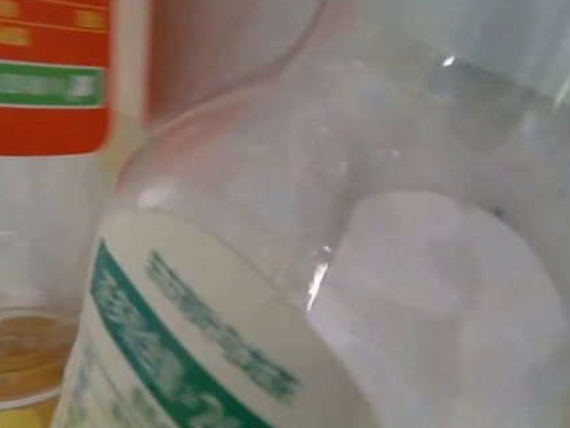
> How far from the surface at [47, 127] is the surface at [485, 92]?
2.9 in.
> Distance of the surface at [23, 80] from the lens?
3.1 in.
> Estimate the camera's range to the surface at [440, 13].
3.6 in.
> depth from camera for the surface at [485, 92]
3.6 in.
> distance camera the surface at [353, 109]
4.0 in.
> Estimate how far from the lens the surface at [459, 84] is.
3.7 in.
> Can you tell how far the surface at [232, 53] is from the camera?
4.4 in.
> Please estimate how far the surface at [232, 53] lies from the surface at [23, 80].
1.8 in.
